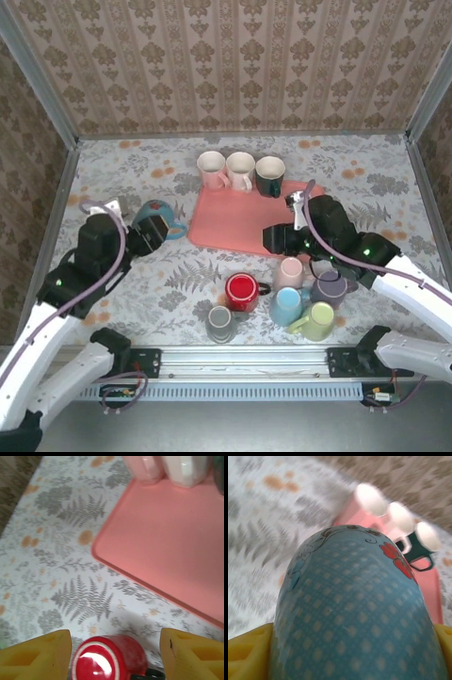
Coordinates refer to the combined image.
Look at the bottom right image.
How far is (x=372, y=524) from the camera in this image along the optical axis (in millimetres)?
379

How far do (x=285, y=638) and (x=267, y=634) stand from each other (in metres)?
0.026

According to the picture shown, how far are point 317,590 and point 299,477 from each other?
469mm

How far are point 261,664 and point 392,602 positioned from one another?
0.181 feet

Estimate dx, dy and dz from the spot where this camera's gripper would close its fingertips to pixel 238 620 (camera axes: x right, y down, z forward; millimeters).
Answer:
(-163, 45, 191)

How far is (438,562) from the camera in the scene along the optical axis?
0.621m

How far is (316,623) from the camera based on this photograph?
6.2cm

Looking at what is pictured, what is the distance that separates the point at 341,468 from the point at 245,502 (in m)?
0.346

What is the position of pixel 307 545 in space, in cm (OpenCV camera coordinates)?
(-1.8, -1.3, 10.3)

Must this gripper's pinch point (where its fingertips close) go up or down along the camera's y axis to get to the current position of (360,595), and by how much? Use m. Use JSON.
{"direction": "up", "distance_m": 0.024}

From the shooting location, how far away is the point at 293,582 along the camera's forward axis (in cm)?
8.3

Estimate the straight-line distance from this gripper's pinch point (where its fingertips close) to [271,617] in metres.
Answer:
0.250

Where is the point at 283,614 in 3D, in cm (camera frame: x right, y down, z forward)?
(-2.3, 1.9, 7.4)

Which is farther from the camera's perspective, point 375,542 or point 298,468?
point 298,468

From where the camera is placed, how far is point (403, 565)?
0.282ft

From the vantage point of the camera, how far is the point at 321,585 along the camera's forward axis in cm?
7.2

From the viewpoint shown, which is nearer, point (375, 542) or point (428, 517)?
point (375, 542)

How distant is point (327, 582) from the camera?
0.072m

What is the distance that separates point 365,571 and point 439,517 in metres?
0.806

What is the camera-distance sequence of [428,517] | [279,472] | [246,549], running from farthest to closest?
[428,517], [279,472], [246,549]

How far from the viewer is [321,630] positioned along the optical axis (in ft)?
0.196

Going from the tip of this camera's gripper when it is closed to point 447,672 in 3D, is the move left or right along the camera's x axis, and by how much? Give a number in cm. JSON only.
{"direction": "right", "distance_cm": 3.3}

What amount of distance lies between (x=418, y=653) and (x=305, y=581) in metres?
0.051

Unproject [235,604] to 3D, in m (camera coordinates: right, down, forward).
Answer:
(-0.162, 0.057, 0.291)

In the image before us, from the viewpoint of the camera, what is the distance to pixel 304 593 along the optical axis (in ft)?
0.239

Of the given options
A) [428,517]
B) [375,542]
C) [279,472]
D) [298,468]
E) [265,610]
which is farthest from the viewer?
[428,517]

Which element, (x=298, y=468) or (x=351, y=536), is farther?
(x=298, y=468)
